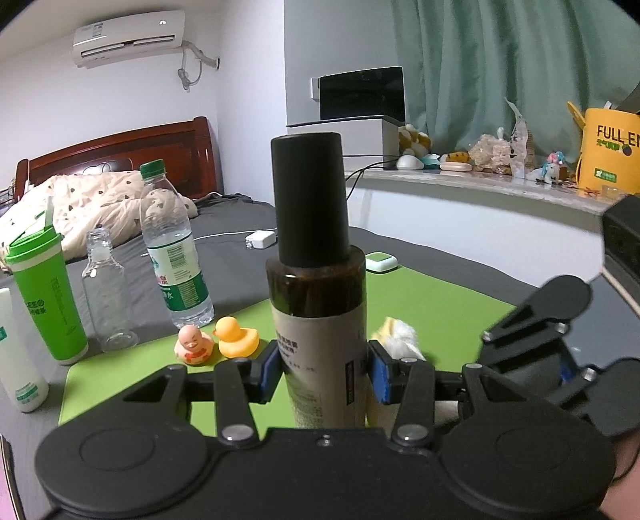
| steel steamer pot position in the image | Not found |
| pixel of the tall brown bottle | (318, 312) |
